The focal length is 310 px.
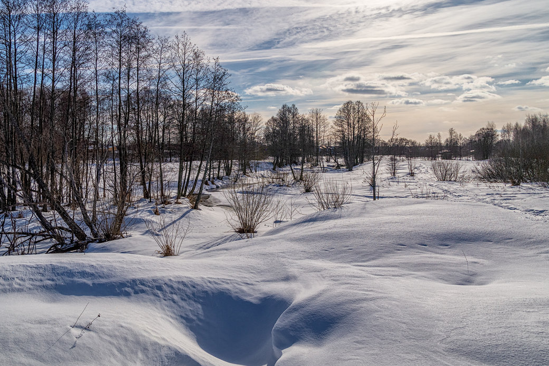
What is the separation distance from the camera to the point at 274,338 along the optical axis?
9.23 feet

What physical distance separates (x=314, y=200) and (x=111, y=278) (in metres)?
12.7

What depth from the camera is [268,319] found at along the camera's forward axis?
325cm

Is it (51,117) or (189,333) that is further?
(51,117)

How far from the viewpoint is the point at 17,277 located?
3273mm

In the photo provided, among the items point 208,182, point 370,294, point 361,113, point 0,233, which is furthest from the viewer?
point 361,113

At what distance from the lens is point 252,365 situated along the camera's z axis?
106 inches

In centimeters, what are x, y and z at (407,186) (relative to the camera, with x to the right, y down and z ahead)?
(740, 24, 1749)

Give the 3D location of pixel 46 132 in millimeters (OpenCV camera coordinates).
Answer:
(-8711, -1905, 11655)

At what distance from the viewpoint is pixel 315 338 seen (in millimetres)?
2652

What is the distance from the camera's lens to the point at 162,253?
271 inches

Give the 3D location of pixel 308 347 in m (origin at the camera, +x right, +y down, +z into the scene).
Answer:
(0.28, 1.36, 2.55)

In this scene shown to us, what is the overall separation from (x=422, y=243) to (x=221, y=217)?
10.6 m

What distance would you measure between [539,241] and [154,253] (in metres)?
7.17

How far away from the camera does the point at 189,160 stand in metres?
20.6

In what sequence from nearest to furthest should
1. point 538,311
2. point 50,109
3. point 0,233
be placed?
1. point 538,311
2. point 0,233
3. point 50,109

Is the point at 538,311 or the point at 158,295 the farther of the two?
the point at 158,295

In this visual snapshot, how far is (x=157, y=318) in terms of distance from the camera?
9.72 ft

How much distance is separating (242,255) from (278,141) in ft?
133

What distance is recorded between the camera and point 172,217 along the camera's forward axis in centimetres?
1345

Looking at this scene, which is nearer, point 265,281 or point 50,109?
point 265,281

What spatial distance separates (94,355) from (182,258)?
370 centimetres

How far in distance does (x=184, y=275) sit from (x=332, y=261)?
7.14 feet
